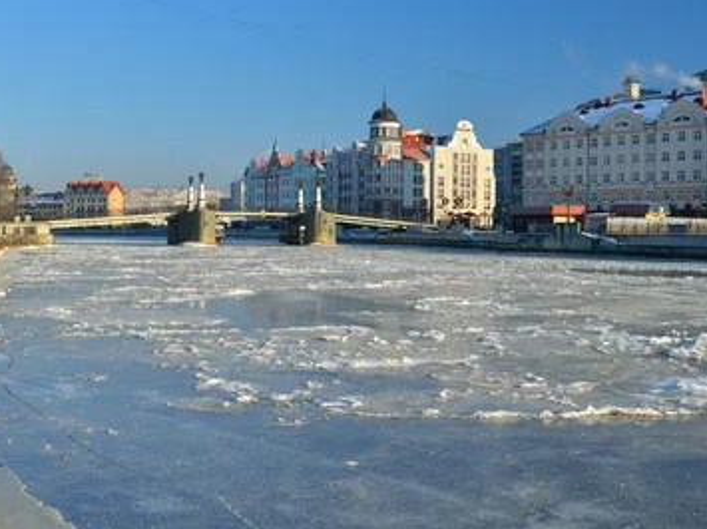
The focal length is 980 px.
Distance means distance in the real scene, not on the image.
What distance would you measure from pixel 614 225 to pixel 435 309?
5352 centimetres

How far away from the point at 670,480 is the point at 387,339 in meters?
8.19

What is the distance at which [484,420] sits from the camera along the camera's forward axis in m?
8.29

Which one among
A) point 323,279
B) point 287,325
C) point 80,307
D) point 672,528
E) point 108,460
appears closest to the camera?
point 672,528

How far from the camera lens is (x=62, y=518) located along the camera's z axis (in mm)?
5431

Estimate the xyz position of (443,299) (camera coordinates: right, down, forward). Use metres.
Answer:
(2.11, 0.82, 22.99)

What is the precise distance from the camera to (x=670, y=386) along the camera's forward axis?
10.0 meters

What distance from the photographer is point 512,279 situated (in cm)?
3349

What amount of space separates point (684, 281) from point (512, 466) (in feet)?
92.1

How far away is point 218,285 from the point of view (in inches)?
1132

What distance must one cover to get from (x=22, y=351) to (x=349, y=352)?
431cm

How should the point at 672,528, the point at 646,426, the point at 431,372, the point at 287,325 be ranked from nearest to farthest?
the point at 672,528
the point at 646,426
the point at 431,372
the point at 287,325

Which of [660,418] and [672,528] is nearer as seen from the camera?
[672,528]

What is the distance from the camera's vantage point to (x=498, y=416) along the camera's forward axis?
842cm

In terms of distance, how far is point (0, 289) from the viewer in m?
25.8

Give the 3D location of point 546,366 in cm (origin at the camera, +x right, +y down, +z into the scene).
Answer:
(227, 121, 1148)

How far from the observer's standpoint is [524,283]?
3093 centimetres

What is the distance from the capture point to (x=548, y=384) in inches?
399

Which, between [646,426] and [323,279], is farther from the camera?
[323,279]

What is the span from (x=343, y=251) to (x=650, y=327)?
61374 millimetres

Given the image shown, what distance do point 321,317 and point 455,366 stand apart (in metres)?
7.01

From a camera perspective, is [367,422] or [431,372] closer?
[367,422]

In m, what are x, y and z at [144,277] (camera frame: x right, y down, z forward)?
(-7.24, 0.45, 33.79)
